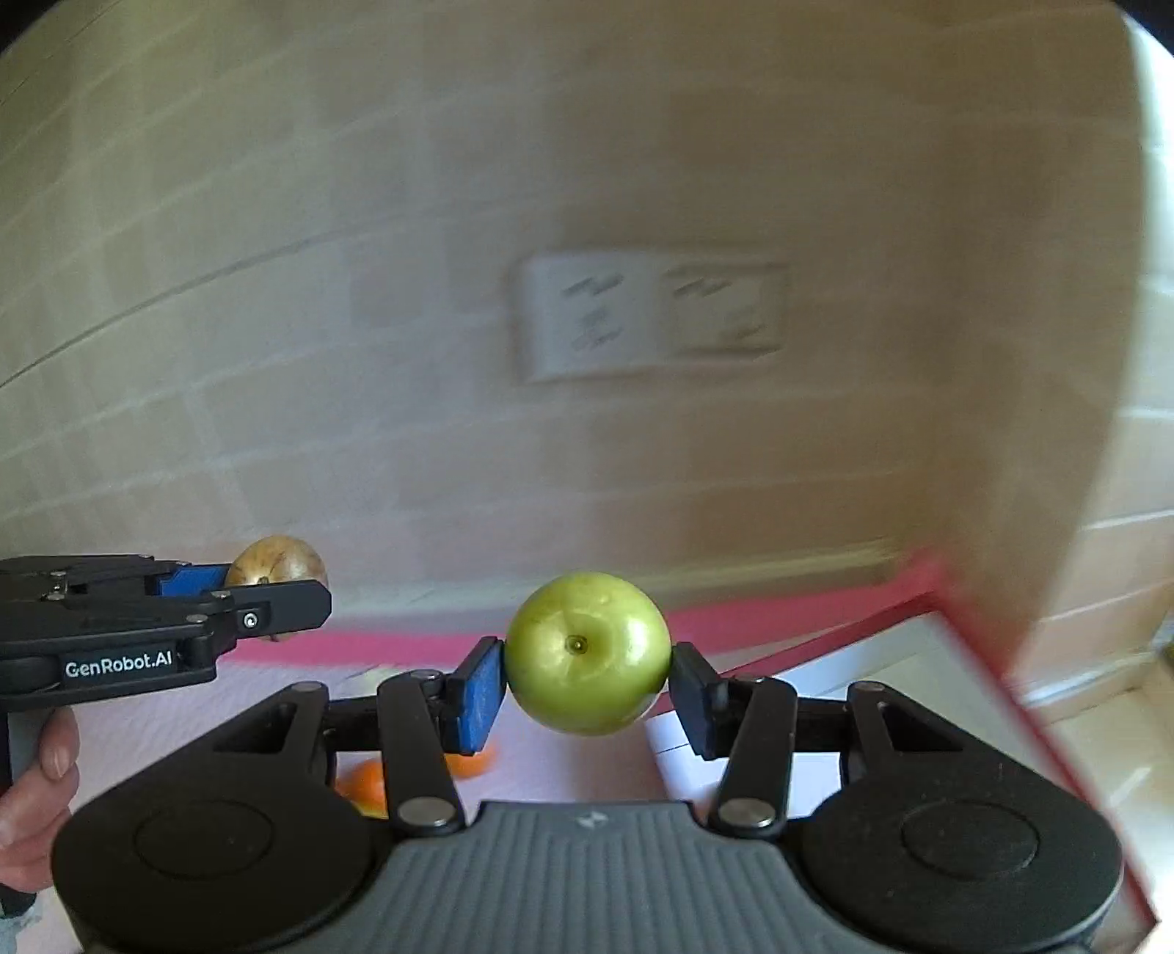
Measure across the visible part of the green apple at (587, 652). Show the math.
Real size ≈ 4.0 cm
Edge pixels: (575, 733), (599, 573)
Apparent size = √((599 - 575)² + (733 - 573)²) = 162 px
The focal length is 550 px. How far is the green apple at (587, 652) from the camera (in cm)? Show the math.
Depth = focal length · real size / apparent size = 550 · 4.0 / 162 = 13.6 cm
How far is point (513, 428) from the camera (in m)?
0.390
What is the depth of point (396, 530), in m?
0.437
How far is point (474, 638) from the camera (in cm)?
45.9
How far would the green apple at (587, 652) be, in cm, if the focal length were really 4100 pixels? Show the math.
Depth = focal length · real size / apparent size = 4100 · 4.0 / 162 = 101.2 cm
